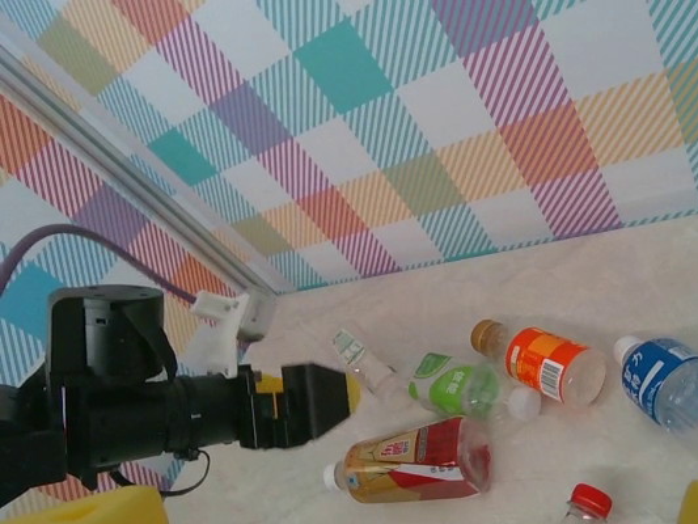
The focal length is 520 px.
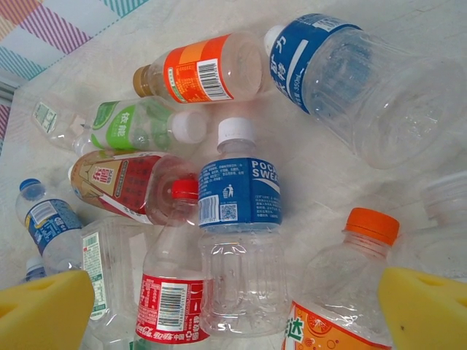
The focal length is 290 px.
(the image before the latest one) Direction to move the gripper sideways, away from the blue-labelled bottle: left.
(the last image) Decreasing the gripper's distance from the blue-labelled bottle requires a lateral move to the left.
